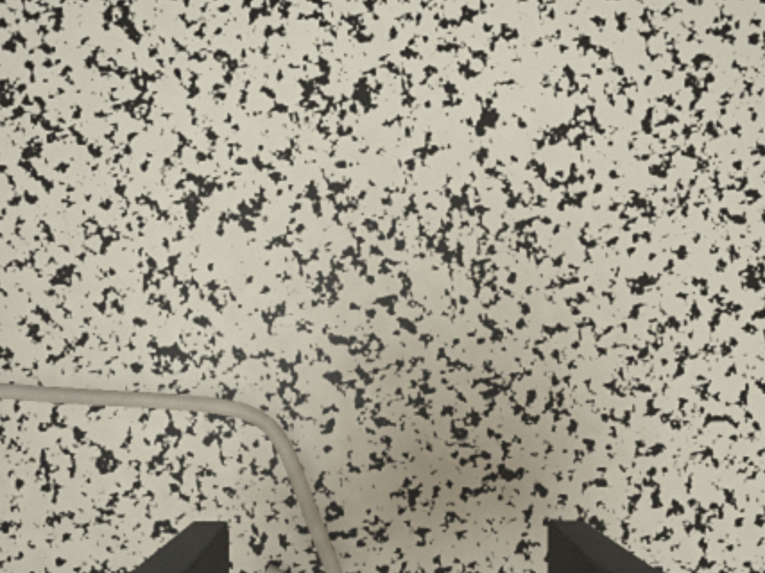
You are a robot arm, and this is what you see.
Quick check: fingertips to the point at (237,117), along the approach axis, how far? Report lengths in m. About 0.067 m
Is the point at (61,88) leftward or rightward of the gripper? Left
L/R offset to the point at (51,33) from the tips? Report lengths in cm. 10.9 cm to the left
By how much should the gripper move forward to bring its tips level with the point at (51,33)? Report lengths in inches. About 2.6 in
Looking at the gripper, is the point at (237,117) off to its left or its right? Left
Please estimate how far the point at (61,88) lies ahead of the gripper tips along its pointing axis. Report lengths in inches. About 2.6 in
